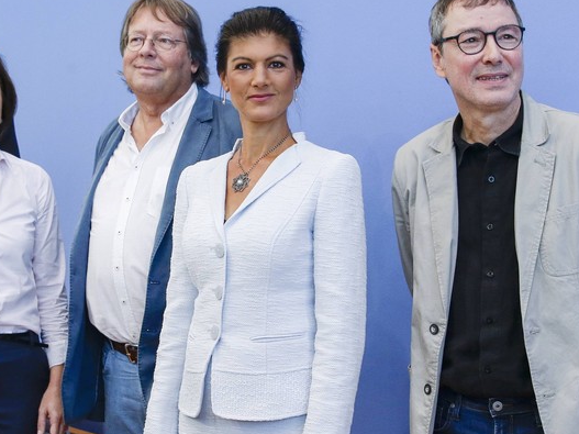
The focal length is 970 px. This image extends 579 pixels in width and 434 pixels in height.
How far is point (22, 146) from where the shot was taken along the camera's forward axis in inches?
162

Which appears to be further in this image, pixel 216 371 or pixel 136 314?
pixel 136 314

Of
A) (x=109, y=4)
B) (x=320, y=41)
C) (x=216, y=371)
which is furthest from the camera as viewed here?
(x=109, y=4)

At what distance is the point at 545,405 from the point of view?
1.83 meters

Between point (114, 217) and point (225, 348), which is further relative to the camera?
point (114, 217)

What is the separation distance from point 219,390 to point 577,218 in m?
0.76

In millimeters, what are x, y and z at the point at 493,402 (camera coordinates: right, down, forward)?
(397, 361, 1899)

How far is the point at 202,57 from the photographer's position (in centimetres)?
254

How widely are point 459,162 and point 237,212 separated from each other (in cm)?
47

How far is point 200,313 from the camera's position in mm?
1984

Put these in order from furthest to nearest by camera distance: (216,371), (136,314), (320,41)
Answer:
(320,41) > (136,314) > (216,371)

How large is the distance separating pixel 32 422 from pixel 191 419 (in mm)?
673

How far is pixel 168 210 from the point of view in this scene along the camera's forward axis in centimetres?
230

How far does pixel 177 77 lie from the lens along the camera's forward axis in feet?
8.08

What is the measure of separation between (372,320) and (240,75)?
102 cm

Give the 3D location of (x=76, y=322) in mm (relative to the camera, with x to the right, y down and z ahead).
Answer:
(-540, 267, 2427)

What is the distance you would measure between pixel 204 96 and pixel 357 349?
90 centimetres

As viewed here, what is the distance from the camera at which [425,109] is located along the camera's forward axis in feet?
8.76

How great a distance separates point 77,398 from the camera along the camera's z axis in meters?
2.43

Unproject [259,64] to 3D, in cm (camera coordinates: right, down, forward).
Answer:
(-6, -31, 201)

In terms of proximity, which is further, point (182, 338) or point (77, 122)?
point (77, 122)

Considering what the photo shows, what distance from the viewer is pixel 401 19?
273 cm

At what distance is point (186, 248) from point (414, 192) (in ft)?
1.63
